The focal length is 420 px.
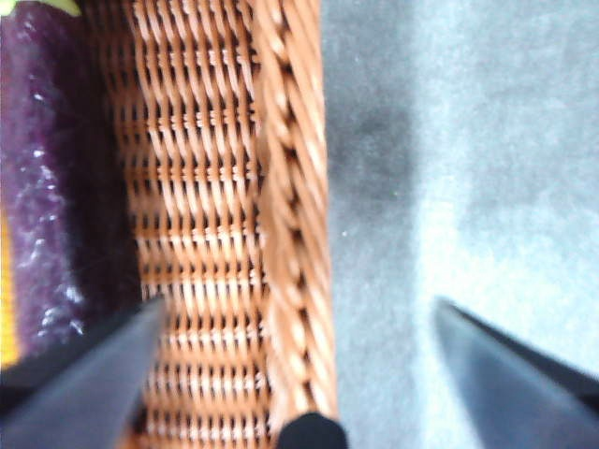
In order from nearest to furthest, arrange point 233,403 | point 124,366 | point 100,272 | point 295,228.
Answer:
1. point 124,366
2. point 295,228
3. point 100,272
4. point 233,403

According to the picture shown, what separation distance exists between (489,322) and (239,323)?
9.8 centimetres

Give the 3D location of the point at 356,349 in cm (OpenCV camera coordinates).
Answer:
(2.1, 5.4, 17.9)

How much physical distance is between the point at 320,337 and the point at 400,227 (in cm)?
6.5

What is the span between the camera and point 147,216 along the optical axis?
0.159 metres

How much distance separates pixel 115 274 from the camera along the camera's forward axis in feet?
0.487

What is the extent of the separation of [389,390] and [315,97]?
13.0cm

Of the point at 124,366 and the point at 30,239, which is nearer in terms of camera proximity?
the point at 124,366

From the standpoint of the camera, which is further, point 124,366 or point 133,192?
point 133,192

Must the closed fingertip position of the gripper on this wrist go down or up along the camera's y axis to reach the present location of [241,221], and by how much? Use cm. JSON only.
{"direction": "up", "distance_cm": 3.0}

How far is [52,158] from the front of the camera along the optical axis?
0.442ft

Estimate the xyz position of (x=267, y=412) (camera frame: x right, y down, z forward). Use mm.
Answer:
(-16, 75, 169)

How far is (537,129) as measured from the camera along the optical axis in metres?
0.149

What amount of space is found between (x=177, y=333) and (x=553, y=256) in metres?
0.147

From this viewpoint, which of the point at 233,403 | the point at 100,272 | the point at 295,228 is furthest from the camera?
the point at 233,403

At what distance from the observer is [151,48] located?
151mm

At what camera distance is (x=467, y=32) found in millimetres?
147

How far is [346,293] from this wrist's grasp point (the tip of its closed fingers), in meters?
0.054

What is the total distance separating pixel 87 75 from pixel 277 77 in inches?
2.72

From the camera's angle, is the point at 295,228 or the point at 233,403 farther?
the point at 233,403

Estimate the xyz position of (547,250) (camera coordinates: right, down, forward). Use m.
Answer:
(0.088, 0.010, 0.156)

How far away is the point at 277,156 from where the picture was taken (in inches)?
4.66

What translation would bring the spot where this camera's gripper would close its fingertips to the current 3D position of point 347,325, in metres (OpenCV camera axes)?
(0.016, 0.014, 0.055)

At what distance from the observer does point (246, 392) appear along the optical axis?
0.169 meters

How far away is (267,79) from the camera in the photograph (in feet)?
0.382

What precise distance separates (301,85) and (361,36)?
0.199 feet

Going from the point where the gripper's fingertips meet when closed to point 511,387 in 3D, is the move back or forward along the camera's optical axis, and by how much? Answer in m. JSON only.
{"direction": "back", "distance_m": 0.032}
